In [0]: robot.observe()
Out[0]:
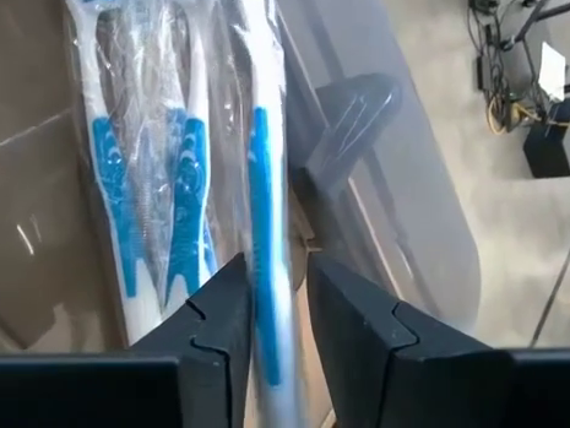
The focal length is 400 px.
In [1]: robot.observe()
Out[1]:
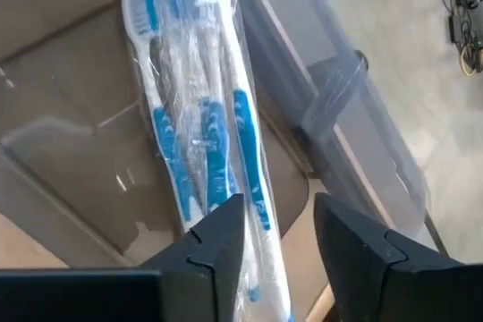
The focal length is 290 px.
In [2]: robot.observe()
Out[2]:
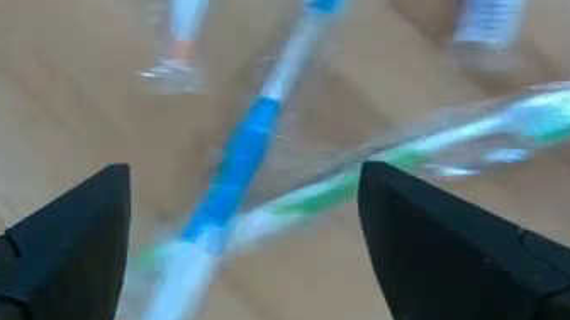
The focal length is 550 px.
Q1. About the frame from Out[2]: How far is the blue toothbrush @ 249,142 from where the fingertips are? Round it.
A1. Roughly 9 cm

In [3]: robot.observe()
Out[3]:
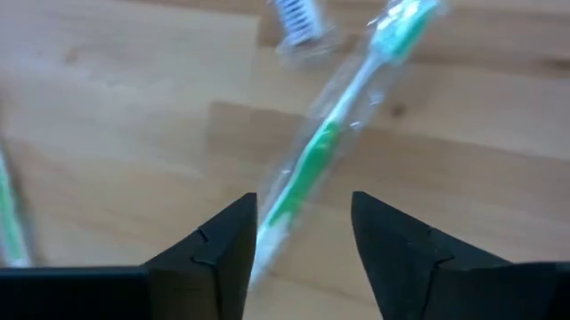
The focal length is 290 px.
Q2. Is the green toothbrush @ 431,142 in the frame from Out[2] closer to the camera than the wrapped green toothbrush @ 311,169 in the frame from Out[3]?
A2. No

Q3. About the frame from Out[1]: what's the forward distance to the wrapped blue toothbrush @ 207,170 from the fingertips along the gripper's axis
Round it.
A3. Roughly 3 cm

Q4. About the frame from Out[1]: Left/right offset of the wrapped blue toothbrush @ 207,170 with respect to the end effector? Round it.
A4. 3 cm left

